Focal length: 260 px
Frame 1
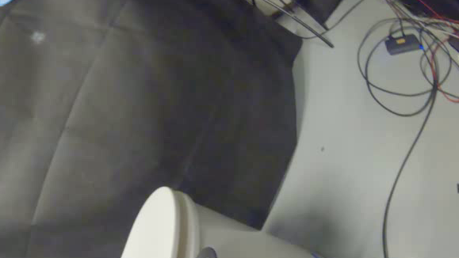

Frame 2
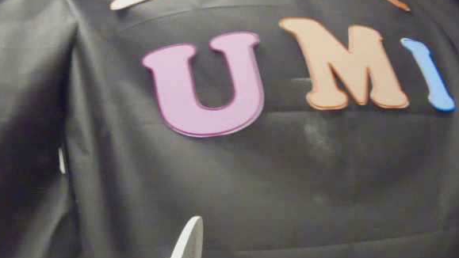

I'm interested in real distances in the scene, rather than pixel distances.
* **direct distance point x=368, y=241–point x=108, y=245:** 61.8 cm.
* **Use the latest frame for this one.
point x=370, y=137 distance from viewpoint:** 57.8 cm.
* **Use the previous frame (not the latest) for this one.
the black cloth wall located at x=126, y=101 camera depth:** 55.4 cm.
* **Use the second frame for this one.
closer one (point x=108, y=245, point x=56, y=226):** Point x=56, y=226.
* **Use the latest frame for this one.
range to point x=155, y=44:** 65.6 cm.
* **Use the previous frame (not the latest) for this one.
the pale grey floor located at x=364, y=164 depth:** 47.0 cm.
